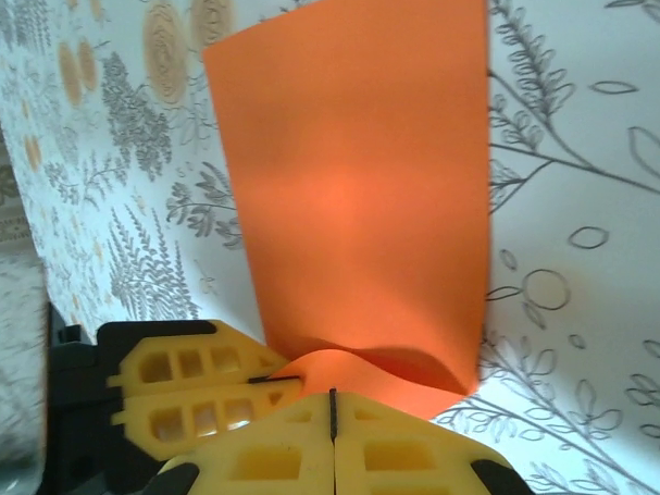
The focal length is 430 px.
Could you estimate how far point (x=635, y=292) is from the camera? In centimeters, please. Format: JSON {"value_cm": 7.6}
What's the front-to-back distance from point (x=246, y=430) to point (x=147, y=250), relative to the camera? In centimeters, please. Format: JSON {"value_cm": 18.2}
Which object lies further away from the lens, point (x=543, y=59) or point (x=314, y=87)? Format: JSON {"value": "point (x=314, y=87)"}
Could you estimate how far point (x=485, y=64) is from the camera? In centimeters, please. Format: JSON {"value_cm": 8.5}
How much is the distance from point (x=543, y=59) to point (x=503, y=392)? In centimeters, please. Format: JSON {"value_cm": 7.3}
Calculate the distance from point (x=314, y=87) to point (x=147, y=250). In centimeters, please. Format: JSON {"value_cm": 17.8}
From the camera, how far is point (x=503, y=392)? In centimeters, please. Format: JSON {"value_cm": 10.0}
